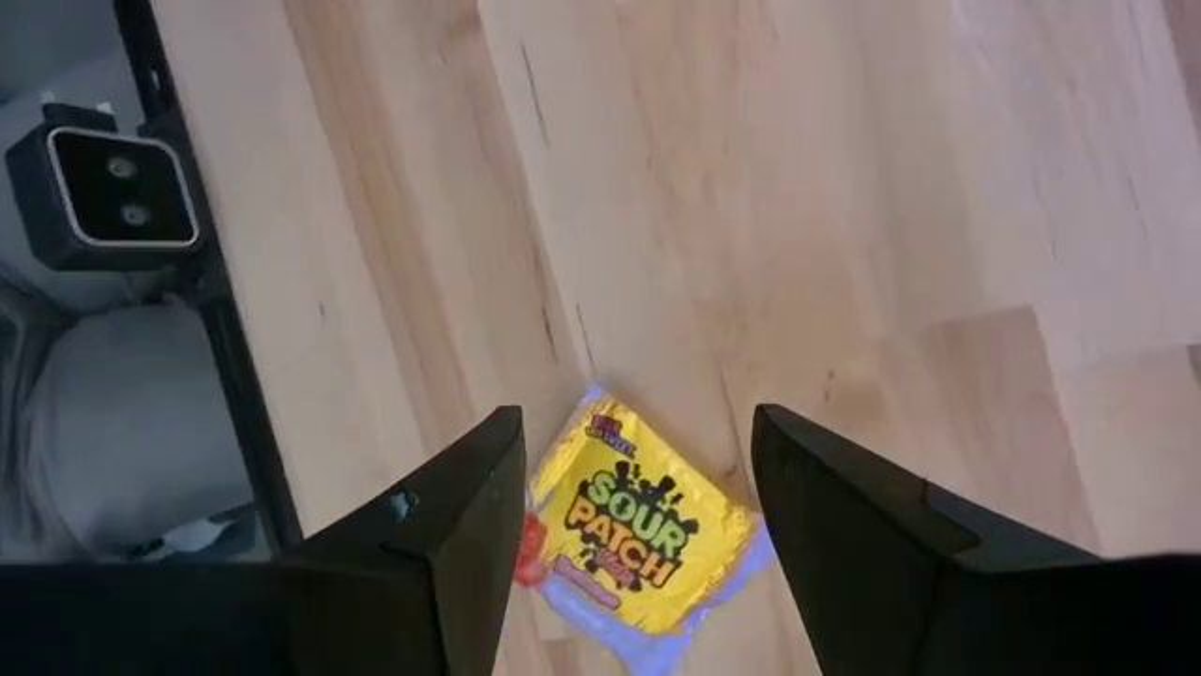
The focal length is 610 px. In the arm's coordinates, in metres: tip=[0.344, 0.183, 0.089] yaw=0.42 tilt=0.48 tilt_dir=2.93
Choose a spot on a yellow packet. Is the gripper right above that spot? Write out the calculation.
Yellow packet: at (648, 526)
Spot straight below the gripper: (742, 371)
Offset right in the picture ≈ -0.025 m
Offset up in the picture ≈ -0.049 m
Picture right, in the arm's axes = (cos(yaw), sin(yaw)) = (cos(0.42), sin(0.42)) = (0.913, 0.408)
Picture up, in the arm's axes = (-sin(yaw), cos(yaw)) = (-0.408, 0.913)
Move = offset right × picture right + offset up × picture up = -0.025 × (0.913, 0.408) + (-0.049) × (-0.408, 0.913) = (-0.003, -0.055) m
Goal = tip + move = (0.344, 0.183) + (-0.003, -0.055) = (0.341, 0.128) m
Length of the move = √((-0.003)² + (-0.055)²) = 0.055 m
Lined up (within 0.02 m)? 0.055 ≥ 0.02, so no
